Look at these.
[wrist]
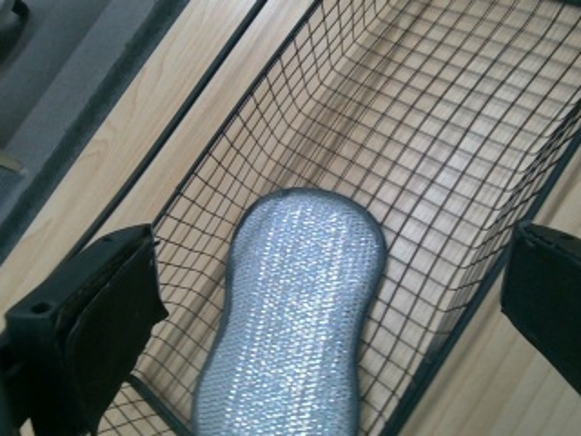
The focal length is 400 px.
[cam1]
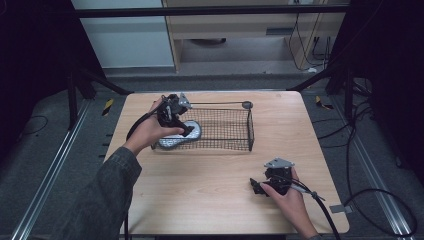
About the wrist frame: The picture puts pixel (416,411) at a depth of twenty-one centimetres.
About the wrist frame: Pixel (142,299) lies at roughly eight centimetres from the camera.
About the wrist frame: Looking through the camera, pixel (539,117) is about twenty-three centimetres away.
